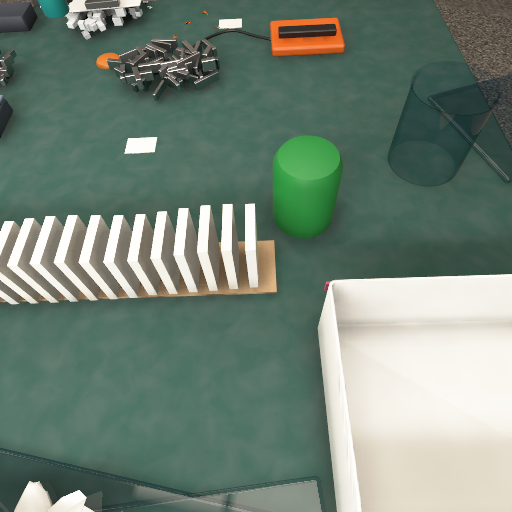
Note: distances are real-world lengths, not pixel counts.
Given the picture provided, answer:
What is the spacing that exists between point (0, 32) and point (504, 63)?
2524 mm

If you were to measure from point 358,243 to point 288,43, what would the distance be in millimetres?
655

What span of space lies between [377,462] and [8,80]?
4.151ft

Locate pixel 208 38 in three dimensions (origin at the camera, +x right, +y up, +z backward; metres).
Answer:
(-0.139, 0.638, -1.113)

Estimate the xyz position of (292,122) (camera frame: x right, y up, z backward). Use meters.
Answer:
(0.088, 0.321, -0.912)

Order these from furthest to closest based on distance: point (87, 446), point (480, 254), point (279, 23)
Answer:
1. point (279, 23)
2. point (480, 254)
3. point (87, 446)

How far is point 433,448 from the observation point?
0.534m

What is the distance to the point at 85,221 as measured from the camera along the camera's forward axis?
0.779 metres

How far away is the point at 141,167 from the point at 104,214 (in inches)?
5.63

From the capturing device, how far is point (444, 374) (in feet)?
1.922

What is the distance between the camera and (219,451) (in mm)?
547

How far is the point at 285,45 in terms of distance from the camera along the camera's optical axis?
104.0 centimetres

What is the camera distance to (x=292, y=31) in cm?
104.3

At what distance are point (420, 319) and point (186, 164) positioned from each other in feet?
1.886

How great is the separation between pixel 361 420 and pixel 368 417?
0.012 m

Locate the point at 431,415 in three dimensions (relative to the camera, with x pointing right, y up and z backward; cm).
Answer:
(25.7, -23.4, -55.6)

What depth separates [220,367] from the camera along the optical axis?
0.610 m

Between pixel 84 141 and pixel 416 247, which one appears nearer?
pixel 416 247

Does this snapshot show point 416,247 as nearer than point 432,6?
Yes

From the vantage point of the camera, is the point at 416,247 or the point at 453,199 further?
the point at 453,199

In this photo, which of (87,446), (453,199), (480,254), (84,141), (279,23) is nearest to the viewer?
(87,446)

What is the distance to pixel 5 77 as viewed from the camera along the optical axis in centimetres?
103.0

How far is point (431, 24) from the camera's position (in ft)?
3.651
